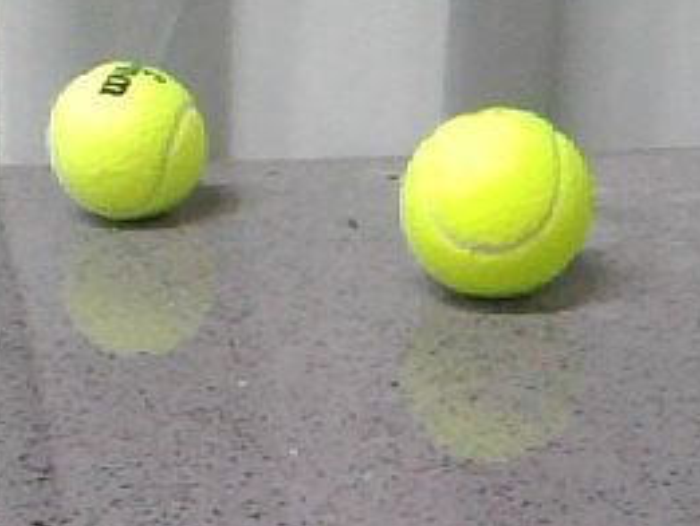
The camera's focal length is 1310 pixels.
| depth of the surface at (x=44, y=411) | 0.40 m |
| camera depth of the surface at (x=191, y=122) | 0.57 m |
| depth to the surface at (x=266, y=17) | 0.67 m |
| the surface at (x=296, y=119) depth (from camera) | 0.68 m |
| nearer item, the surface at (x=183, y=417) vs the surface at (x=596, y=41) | the surface at (x=183, y=417) |
